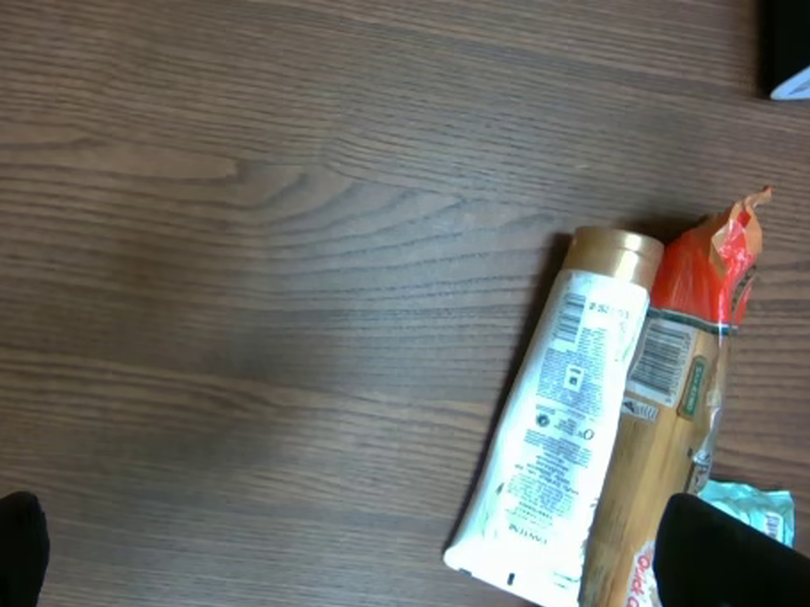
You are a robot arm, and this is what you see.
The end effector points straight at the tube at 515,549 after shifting 9.9 centimeters to the right and 18.9 centimeters down.
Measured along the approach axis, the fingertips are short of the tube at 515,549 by 16.8 centimeters.
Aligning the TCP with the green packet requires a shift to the right.
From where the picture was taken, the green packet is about 35.5 centimeters away.
